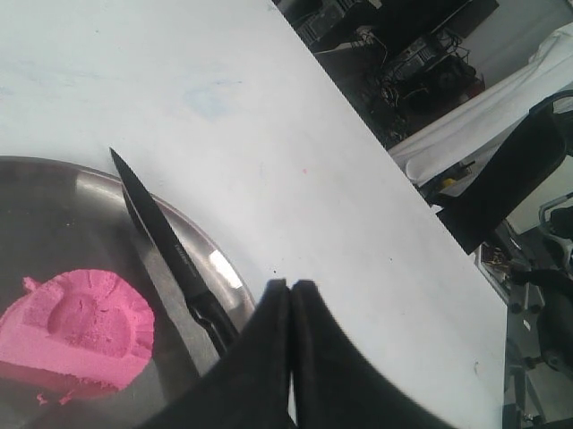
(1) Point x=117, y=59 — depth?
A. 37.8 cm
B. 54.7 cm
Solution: A
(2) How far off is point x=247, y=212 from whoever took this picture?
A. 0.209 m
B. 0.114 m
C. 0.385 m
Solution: C
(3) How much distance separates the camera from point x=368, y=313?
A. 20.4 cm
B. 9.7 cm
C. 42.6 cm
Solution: C
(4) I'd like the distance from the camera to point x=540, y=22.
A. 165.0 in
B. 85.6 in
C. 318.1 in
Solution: A
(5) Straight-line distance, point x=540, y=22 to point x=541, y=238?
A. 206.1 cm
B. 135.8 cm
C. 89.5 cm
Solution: A
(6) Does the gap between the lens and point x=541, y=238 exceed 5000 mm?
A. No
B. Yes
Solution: A
